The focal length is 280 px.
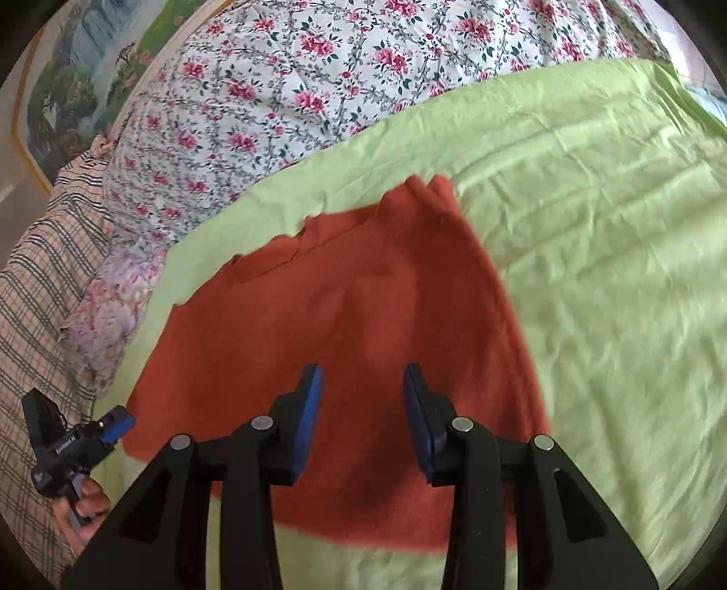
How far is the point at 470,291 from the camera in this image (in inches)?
5.94

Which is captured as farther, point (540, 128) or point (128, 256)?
point (128, 256)

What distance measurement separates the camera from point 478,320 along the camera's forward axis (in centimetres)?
13.6

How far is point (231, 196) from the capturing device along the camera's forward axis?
0.520 metres

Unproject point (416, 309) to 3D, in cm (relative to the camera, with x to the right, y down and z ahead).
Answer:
(3.5, 0.6, 17.1)

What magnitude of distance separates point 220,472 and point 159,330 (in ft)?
1.780

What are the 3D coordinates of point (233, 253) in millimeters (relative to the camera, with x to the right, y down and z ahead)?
(-209, -77, 424)

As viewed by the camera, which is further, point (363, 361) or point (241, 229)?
point (241, 229)

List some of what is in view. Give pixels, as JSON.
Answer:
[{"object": "sheet", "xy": [614, 272]}, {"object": "checked cloth", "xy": [40, 281]}]

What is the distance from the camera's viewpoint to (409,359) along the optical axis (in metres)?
0.152

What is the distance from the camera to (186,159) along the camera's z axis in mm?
419

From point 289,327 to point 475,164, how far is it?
0.788ft

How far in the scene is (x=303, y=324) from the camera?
224 millimetres

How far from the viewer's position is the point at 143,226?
0.590 m

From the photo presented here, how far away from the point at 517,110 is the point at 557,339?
300 mm

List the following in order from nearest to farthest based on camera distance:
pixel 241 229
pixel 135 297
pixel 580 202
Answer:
pixel 580 202, pixel 241 229, pixel 135 297

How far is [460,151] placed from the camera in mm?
263

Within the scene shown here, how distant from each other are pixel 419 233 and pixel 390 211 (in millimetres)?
48
